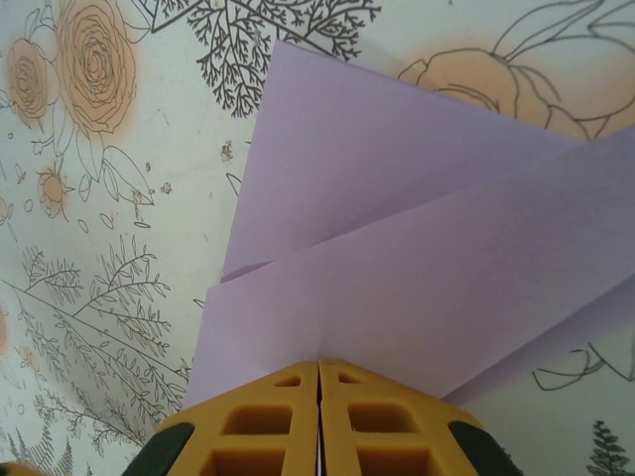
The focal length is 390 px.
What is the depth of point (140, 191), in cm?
11.6
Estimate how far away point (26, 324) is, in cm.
18.7
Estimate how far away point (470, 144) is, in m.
0.064
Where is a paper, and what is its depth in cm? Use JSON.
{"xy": [435, 288], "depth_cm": 7.1}
